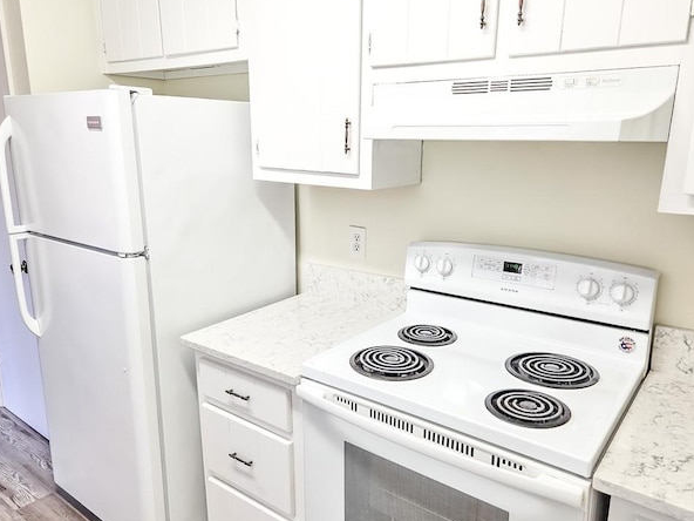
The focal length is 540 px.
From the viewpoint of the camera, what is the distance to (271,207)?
2119 mm

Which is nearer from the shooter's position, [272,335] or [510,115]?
[510,115]

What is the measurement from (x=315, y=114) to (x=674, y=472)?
1.30m

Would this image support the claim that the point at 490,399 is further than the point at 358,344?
No

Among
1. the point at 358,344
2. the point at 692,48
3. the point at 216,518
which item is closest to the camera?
the point at 692,48

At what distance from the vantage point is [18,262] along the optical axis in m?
1.97

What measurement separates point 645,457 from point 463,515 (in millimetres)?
413

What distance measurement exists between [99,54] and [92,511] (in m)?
1.93

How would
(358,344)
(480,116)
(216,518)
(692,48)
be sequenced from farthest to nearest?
(216,518), (358,344), (480,116), (692,48)

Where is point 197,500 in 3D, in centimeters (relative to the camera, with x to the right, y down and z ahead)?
(-56, 90, 201)

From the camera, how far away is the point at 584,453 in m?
1.06

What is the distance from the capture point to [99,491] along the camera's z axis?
80.9 inches

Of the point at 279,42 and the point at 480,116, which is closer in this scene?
the point at 480,116

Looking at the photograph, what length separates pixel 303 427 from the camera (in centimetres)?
155

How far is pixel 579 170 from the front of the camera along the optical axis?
1.56 meters

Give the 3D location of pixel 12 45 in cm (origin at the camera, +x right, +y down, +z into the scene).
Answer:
(-141, -90, 226)

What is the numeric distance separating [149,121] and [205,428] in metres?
1.03

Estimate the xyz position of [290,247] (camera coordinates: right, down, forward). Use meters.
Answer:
(-0.24, -0.06, 2.24)

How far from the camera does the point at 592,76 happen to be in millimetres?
1227

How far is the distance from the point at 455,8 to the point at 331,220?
3.23ft

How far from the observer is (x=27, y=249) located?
2.04m

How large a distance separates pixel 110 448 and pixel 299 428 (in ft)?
2.67

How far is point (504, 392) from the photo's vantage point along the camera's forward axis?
1.30 metres
